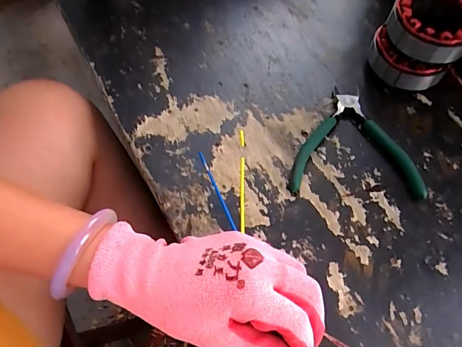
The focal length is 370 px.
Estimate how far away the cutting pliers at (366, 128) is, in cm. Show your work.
Edges: (287, 186), (426, 186)
True size across the view ≈ 14.5 cm
Apparent size = 426 - 287 = 139 px
Depth = focal length · true size / apparent size = 370 · 14.5 / 139 = 38.6 cm
